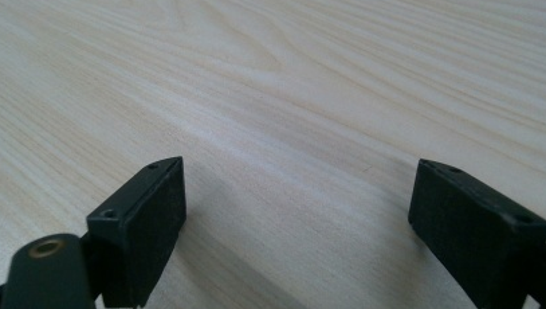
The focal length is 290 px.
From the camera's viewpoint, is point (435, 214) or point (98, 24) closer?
point (435, 214)

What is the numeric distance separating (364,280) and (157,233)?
0.067 meters

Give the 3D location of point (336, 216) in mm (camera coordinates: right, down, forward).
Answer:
(23, 22, 105)

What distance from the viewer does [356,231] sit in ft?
0.338

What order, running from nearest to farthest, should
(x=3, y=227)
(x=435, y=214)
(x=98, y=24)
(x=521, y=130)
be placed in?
(x=435, y=214), (x=3, y=227), (x=521, y=130), (x=98, y=24)

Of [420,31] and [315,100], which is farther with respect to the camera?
[420,31]

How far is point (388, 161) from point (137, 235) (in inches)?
3.69

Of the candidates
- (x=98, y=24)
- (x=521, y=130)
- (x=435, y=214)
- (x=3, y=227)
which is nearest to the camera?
(x=435, y=214)

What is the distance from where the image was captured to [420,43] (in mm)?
147

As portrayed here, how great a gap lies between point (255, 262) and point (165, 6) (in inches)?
5.67

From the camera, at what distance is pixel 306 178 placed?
11.3cm

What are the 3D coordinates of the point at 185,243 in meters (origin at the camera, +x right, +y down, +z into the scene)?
(-0.030, 0.031, 0.101)

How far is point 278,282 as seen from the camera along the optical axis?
0.095 metres

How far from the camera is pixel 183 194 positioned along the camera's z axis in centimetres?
8.6

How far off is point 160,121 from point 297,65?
0.068 m

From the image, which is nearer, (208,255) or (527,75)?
(208,255)

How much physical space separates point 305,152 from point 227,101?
0.137ft

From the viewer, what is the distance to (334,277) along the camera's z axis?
9.6cm

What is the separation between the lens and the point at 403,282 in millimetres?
95

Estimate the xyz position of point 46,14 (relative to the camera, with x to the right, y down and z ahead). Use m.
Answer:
(-0.123, -0.076, 0.155)

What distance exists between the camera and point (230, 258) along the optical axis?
99mm

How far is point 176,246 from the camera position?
0.100 meters

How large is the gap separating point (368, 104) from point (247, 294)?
0.300 ft
